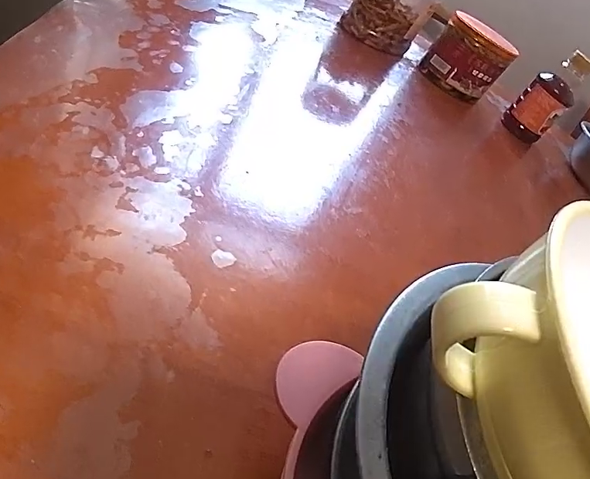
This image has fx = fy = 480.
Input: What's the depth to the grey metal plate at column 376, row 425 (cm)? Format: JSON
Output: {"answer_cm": 11.1}
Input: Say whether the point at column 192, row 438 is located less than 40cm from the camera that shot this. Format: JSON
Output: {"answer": true}
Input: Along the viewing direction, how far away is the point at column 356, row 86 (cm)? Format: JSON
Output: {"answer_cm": 46.9}
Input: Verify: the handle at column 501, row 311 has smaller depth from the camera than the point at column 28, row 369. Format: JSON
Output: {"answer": true}
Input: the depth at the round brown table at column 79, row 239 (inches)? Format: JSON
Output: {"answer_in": 8.9}
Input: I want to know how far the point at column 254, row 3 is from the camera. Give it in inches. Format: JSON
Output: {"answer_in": 21.1}
